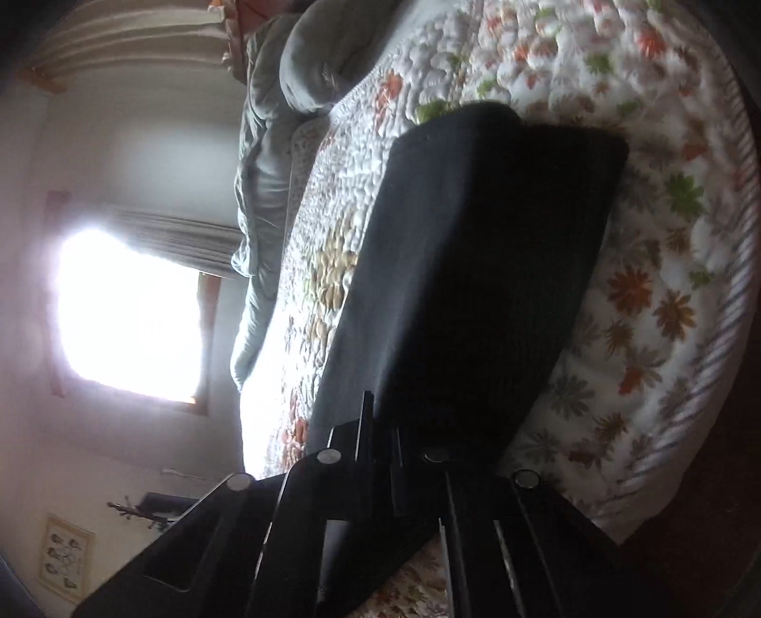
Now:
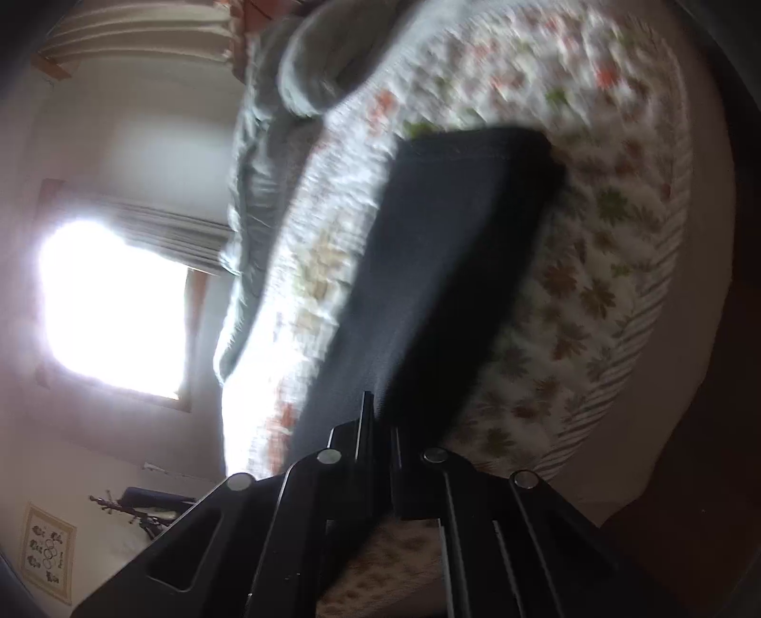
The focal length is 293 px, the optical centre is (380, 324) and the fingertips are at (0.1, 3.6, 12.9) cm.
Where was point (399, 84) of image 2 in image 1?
[405, 65]
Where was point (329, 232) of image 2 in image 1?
[337, 231]
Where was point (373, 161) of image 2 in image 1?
[381, 150]
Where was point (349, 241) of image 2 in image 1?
[357, 239]
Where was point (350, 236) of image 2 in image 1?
[358, 233]
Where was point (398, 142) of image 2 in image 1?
[408, 126]
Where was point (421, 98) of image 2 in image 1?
[431, 77]
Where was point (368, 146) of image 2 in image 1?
[375, 135]
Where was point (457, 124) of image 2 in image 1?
[475, 98]
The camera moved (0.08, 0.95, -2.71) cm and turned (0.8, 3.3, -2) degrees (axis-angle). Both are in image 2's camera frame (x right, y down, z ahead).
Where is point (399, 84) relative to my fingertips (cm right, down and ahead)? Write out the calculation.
Same point in image 1: (405, 65)
Lens distortion: too large to triangulate
Depth ≈ 18.8 cm
Right of the camera ≈ 1.7 cm
Down from the camera ≈ -20.6 cm
From the fingertips = (right, down, depth) − fingertips = (1.7, -20.6, 18.8) − (0.1, 3.6, 12.9) = (1.6, -24.2, 5.9) cm
Would closing now pinch that exact spot? no
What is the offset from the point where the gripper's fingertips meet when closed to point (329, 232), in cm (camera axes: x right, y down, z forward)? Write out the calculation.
Same point in image 1: (337, 231)
Lens distortion: small
Without the rotation = (337, 231) rotated by (-0.8, -3.3, 2) degrees = (323, 233)
Shift in x = 323 − 329 = -6 px, too small to triangulate
Depth ≈ 26.7 cm
Right of the camera ≈ -4.8 cm
Down from the camera ≈ -8.7 cm
From the fingertips = (right, down, depth) − fingertips = (-4.8, -8.7, 26.7) − (0.1, 3.6, 12.9) = (-4.9, -12.3, 13.8) cm
Would closing now pinch that exact spot? no
